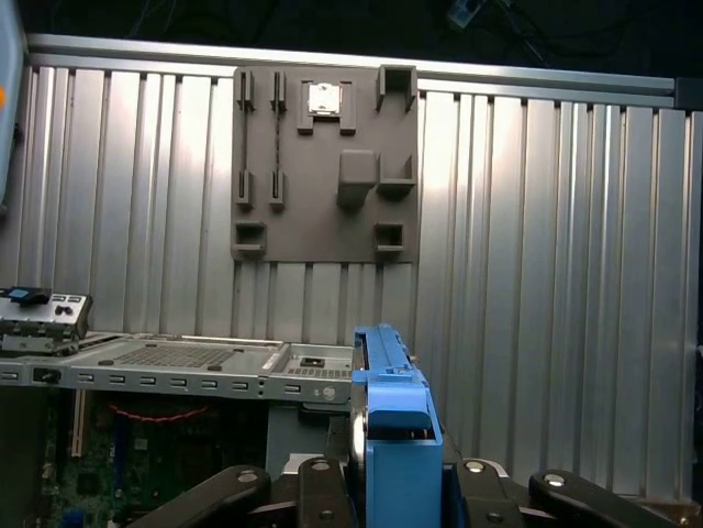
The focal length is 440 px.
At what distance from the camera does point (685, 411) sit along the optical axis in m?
0.50

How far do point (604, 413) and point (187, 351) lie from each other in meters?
0.46

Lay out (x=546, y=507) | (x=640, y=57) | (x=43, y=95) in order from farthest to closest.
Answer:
(x=640, y=57)
(x=43, y=95)
(x=546, y=507)

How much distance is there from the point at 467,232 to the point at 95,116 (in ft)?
1.45

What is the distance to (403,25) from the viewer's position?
1.35 meters

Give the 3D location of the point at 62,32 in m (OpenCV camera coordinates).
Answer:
(-0.897, -0.733, 1.333)

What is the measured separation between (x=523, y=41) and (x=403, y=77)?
44.31 inches

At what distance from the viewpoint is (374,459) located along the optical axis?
11.2 cm

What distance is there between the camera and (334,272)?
0.49 metres

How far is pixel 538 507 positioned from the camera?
0.10m

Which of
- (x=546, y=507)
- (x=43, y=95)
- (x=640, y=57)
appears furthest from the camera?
(x=640, y=57)

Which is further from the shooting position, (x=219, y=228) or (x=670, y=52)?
(x=670, y=52)

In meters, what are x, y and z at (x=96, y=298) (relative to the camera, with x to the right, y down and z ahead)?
(-0.286, 0.033, 0.482)

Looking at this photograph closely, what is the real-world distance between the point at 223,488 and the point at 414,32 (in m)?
1.50

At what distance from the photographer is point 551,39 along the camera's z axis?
1361 millimetres

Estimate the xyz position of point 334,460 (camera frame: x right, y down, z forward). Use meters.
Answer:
(-0.005, 0.051, 0.116)

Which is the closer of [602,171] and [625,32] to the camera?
[602,171]

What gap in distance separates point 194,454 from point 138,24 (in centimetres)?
138.5

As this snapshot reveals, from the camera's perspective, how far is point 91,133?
485 millimetres

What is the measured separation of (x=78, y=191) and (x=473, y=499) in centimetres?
53.1

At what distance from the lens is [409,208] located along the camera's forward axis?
1.597 feet

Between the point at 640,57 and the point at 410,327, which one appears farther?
the point at 640,57

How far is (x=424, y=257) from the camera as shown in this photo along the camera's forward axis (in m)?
0.50
